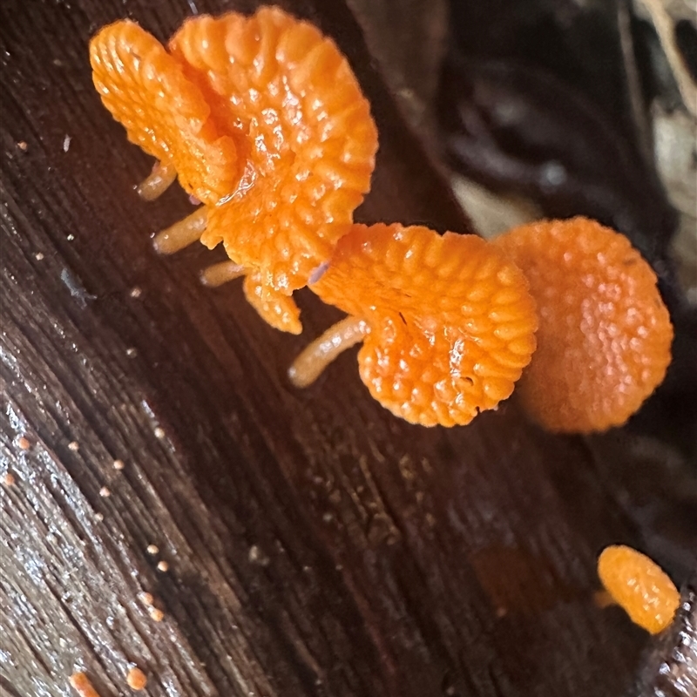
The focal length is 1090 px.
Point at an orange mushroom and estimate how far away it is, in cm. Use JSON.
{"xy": [247, 140], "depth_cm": 5.8}
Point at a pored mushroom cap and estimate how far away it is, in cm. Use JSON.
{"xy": [433, 320], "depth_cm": 6.0}
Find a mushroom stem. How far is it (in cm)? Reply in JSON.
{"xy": [327, 350], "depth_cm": 6.5}
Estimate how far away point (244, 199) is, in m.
0.06
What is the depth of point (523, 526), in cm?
6.9
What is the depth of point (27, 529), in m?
0.06
